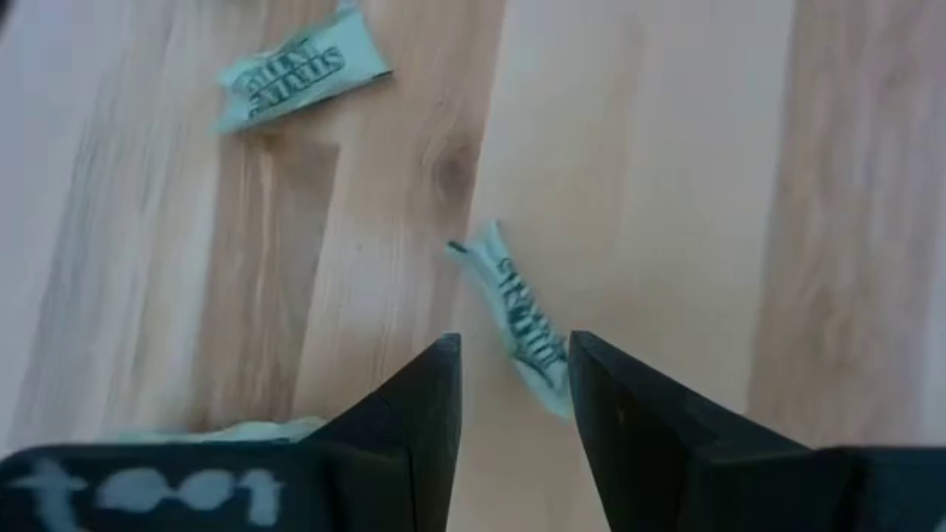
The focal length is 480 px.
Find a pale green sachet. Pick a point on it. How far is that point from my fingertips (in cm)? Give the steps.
Where the fingertips would meet: pixel (520, 354), depth ~ 11.0 cm
Pale green sachet: pixel (534, 342), depth ~ 13.1 cm
Ahead = object depth - fingertip depth = 13.1 - 11.0 = 2.1 cm
Right of the fingertips ~ 0.6 cm
Down from the fingertips ~ 0.0 cm
Distance = sqrt(ahead**2 + right**2 + down**2) = sqrt(2.1**2 + 0.6**2 + 0.0**2) = 2.2 cm
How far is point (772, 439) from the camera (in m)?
0.06
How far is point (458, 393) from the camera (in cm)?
9.2
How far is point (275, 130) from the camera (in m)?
0.15
